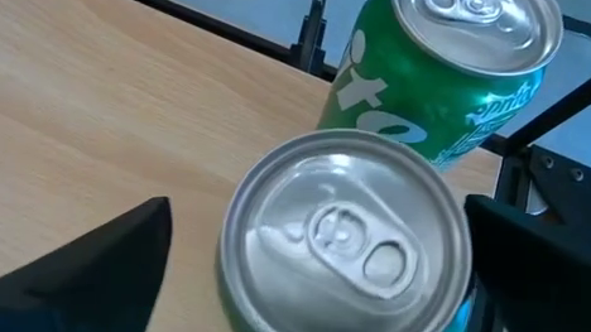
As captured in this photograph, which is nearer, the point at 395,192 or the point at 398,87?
the point at 395,192

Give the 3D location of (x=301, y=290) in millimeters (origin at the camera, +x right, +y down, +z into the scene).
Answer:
(1, 27, 89)

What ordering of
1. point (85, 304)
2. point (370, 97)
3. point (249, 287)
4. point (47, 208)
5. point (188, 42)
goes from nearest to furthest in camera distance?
1. point (85, 304)
2. point (249, 287)
3. point (370, 97)
4. point (47, 208)
5. point (188, 42)

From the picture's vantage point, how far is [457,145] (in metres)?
0.152

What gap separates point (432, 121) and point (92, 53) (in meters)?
0.210

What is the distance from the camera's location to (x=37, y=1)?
256 mm

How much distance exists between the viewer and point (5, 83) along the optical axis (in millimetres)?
231

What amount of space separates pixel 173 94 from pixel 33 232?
0.105 m

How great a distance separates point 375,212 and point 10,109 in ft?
0.746

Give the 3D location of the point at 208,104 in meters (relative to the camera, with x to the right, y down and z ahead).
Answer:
(-0.052, -0.037, 0.241)

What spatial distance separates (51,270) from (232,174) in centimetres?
16.0

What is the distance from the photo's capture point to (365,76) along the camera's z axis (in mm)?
143

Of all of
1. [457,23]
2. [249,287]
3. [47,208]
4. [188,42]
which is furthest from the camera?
[188,42]

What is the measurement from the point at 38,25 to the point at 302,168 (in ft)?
0.790

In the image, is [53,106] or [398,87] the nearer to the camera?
[398,87]

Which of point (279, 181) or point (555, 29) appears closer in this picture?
point (279, 181)

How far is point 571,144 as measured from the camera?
1.336 metres

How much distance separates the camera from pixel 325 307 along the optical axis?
88mm

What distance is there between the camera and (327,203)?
0.096m

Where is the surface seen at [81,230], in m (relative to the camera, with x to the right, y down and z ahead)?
(-0.109, 0.033, 0.205)

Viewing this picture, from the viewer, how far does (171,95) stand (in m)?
0.240

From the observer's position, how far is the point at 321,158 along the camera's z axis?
0.101 metres

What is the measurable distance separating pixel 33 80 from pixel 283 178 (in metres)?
0.212
